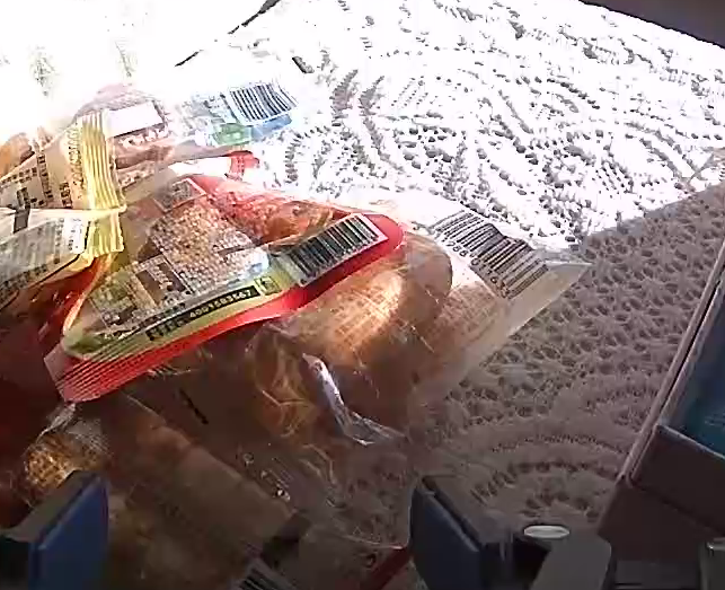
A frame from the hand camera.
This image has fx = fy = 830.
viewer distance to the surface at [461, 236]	27.9cm
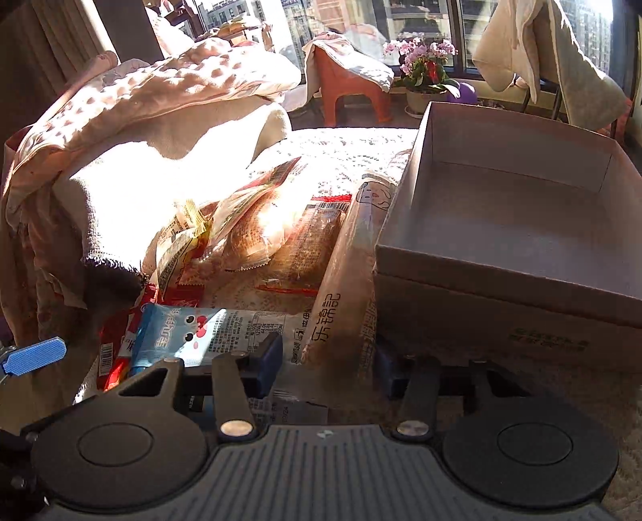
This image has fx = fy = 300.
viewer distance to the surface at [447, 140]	24.8cm
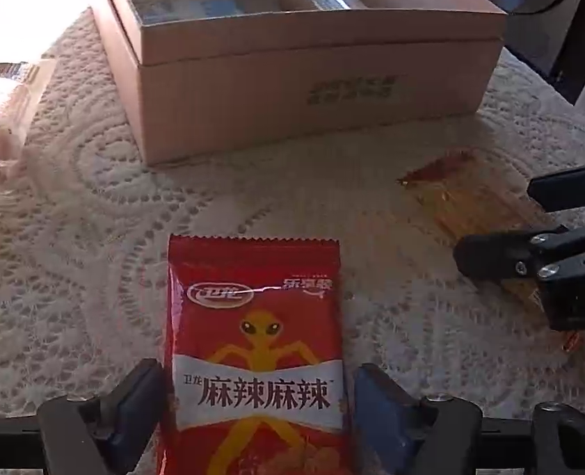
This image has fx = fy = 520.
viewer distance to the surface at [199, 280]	15.6cm
